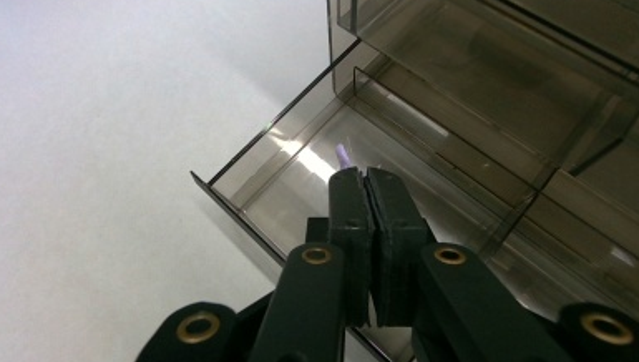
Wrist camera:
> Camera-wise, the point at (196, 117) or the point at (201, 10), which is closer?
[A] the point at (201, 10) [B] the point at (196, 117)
[B]
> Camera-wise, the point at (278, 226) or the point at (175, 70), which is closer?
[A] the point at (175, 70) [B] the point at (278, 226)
[B]
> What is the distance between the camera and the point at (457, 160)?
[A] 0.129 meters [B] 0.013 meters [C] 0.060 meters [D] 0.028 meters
[A]
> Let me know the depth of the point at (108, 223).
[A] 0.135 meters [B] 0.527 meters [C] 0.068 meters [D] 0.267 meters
[A]
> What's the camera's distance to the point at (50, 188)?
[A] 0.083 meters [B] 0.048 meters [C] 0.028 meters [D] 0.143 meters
[D]
